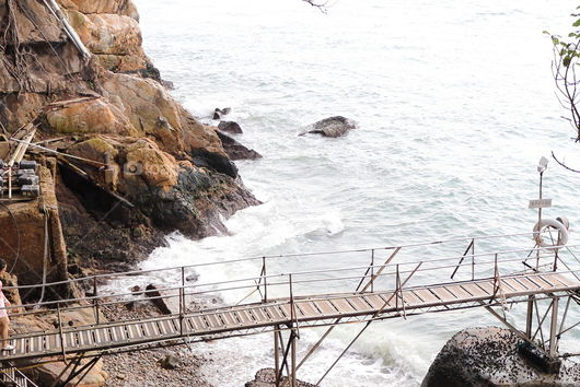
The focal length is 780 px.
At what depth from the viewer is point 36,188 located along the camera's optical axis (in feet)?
58.0

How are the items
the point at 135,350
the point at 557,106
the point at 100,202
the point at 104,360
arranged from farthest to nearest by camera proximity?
the point at 557,106
the point at 100,202
the point at 104,360
the point at 135,350

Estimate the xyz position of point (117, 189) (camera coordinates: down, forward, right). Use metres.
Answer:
(-0.11, 23.30, -5.04)

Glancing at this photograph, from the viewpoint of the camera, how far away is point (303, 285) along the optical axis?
22.9m

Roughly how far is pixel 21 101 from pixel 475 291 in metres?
15.6

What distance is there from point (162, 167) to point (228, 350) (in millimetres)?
7638

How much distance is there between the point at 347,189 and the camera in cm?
3235

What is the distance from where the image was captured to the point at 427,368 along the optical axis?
18339 millimetres

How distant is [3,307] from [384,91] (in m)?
39.7

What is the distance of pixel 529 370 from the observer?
1653 cm

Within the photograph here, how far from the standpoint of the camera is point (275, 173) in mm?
33582

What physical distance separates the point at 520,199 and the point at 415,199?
14.4 ft

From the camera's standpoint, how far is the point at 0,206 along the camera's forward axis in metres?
17.4

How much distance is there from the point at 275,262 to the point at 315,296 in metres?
9.22

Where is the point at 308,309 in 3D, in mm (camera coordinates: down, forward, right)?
(2215, 14762, 353)

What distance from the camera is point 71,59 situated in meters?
26.6

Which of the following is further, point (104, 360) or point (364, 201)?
point (364, 201)

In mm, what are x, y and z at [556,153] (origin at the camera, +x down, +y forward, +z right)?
(-1888, 35825, 12590)

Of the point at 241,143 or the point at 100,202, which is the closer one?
the point at 100,202

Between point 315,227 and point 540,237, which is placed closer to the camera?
point 540,237

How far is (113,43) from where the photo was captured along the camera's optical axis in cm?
3059

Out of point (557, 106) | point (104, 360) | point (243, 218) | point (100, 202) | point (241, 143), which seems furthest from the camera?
point (557, 106)

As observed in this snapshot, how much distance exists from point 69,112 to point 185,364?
34.2 ft
